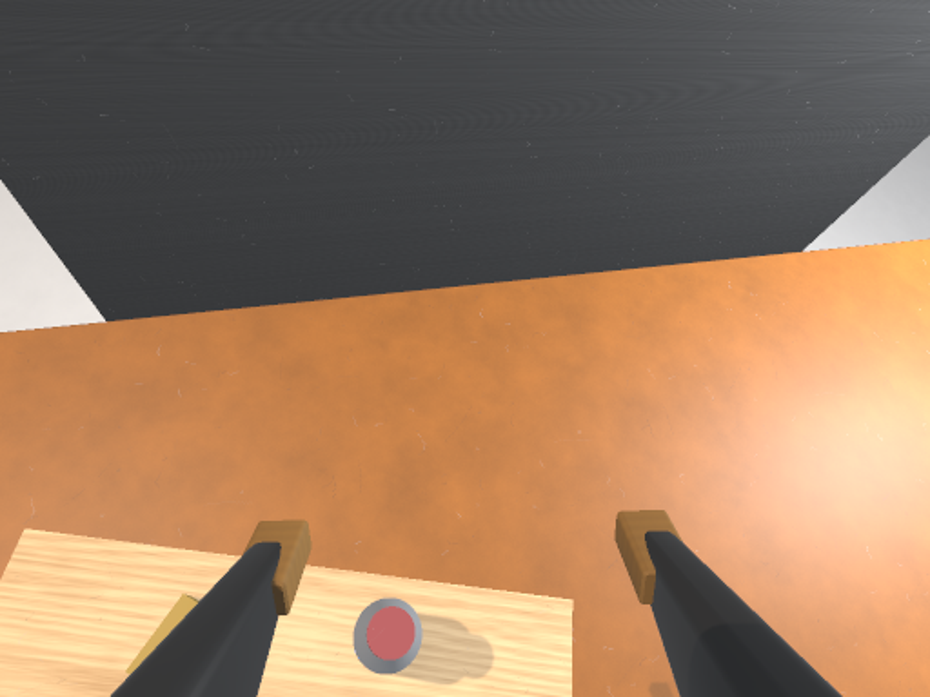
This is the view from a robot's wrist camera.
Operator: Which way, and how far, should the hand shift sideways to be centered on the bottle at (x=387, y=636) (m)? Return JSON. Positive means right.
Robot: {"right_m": -0.044}
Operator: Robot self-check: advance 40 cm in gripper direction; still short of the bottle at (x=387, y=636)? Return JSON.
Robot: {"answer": false}
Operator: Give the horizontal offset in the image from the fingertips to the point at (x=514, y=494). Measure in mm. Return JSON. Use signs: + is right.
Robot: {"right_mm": 55}
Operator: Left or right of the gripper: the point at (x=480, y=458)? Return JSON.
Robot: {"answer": "right"}
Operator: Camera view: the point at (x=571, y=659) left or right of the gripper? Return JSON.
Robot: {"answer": "right"}
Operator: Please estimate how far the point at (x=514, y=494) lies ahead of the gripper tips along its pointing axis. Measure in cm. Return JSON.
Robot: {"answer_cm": 36.1}
